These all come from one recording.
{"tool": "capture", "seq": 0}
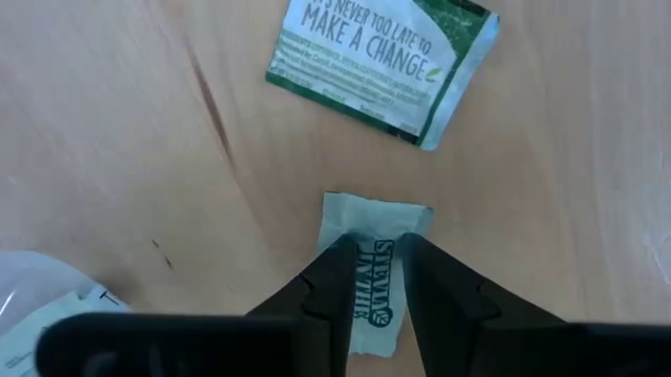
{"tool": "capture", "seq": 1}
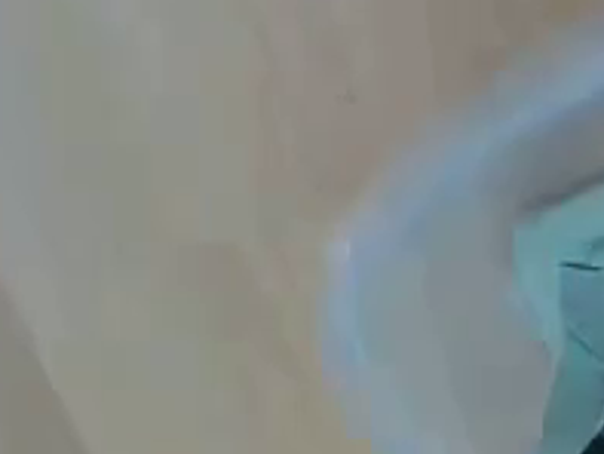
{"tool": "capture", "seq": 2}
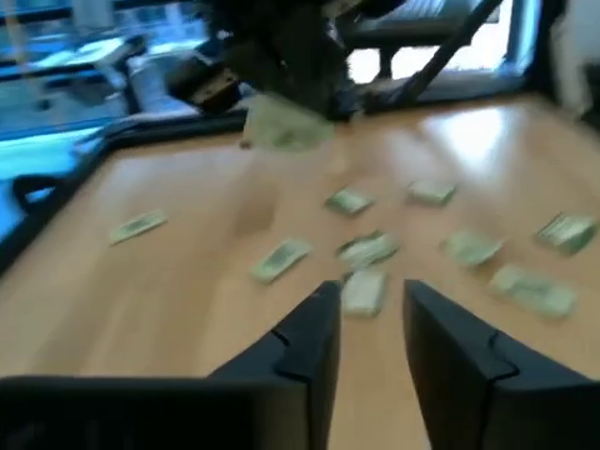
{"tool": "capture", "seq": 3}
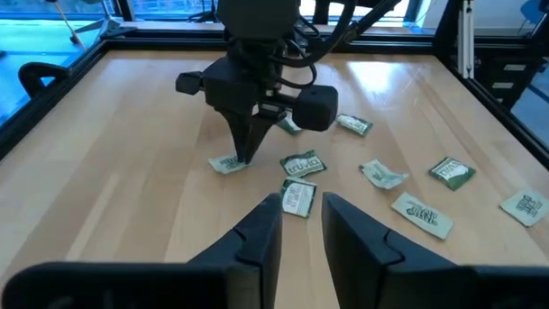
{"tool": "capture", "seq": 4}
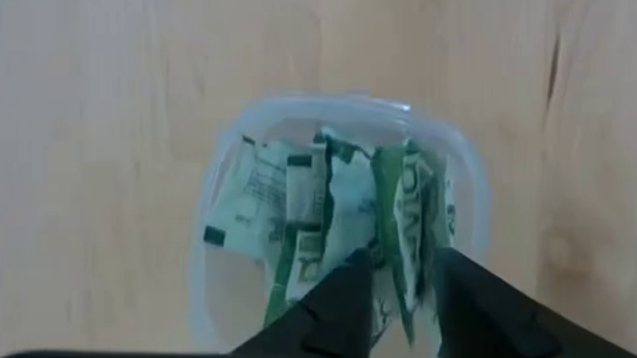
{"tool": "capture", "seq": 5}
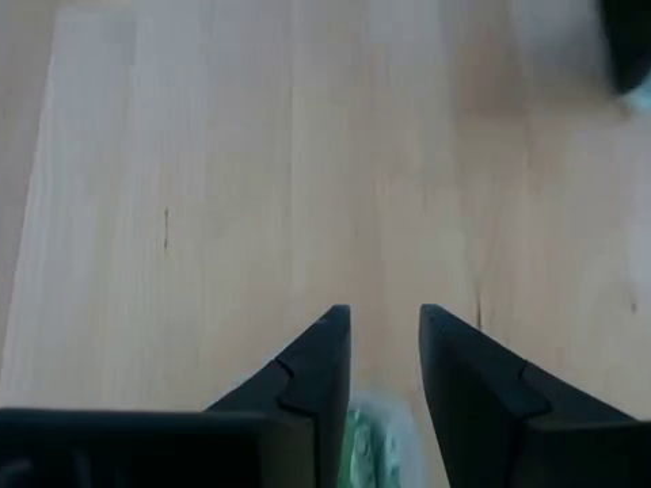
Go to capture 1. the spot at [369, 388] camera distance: 20.6 centimeters
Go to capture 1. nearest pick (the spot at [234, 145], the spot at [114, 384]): the spot at [234, 145]
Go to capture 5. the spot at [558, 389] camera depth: 6.3 centimeters
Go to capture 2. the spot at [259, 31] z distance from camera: 29.2 centimeters
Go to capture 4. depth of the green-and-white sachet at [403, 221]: 11.5 centimeters
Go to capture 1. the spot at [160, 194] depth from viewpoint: 20.8 centimeters
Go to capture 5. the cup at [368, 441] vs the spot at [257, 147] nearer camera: the cup at [368, 441]
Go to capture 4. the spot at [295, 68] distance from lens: 17.4 centimeters
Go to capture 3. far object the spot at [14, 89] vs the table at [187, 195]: the spot at [14, 89]
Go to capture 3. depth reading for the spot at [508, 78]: 67.1 centimeters
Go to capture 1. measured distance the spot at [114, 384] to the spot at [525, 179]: 10.6 centimeters
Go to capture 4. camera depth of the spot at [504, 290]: 7.7 centimeters
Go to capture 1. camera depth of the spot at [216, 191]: 20.3 centimeters
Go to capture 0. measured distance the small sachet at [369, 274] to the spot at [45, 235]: 10.2 centimeters
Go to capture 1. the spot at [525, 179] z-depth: 17.6 centimeters
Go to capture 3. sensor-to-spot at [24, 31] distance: 292.5 centimeters
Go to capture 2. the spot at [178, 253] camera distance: 43.7 centimeters
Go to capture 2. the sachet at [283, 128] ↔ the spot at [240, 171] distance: 29.4 centimeters
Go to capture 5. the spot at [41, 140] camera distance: 23.9 centimeters
